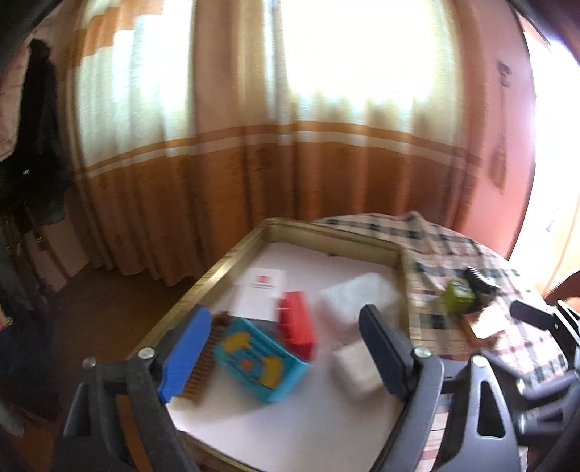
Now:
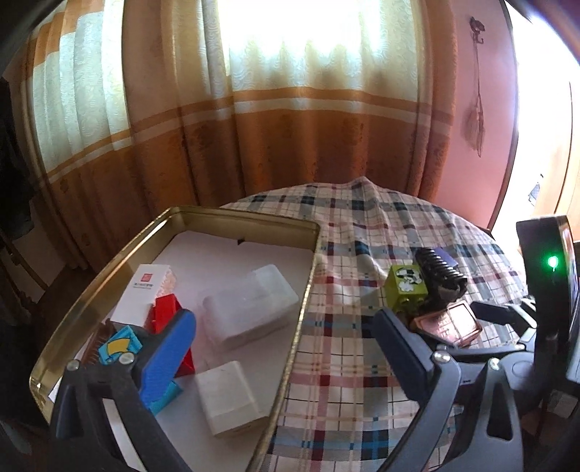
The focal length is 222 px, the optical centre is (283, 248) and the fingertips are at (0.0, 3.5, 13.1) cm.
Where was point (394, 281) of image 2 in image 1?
[451, 289]
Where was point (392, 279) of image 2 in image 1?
[449, 288]
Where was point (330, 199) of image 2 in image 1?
[390, 228]
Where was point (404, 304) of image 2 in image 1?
[458, 305]
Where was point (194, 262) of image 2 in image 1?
[294, 269]
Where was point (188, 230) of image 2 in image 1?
[280, 241]
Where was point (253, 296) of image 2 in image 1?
[366, 294]
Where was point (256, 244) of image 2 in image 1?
[345, 258]
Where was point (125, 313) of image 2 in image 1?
[247, 308]
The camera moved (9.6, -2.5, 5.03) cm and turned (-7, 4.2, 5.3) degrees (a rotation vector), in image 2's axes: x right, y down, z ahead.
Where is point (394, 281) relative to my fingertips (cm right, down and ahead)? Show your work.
In image 1: (451, 289)
Lens distortion: too large to triangulate
Estimated depth ≈ 18.4 cm
Right of the camera ≈ 10.2 cm
Down from the camera ≈ 3.1 cm
From the fingertips = (right, down, depth) - fingertips = (10.2, 3.1, 18.4) - (0.0, 3.5, 13.1) = (10.2, -0.4, 5.3) cm
Between the fingers? no
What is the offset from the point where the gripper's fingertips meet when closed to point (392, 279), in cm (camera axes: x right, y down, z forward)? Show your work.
In image 1: (449, 288)
Lens distortion: too large to triangulate
Estimated depth ≈ 19.1 cm
Right of the camera ≈ 10.3 cm
Down from the camera ≈ 3.0 cm
From the fingertips = (right, down, depth) - fingertips = (10.3, 3.0, 19.1) - (0.0, 3.5, 13.1) = (10.3, -0.5, 6.0) cm
Between the fingers? no
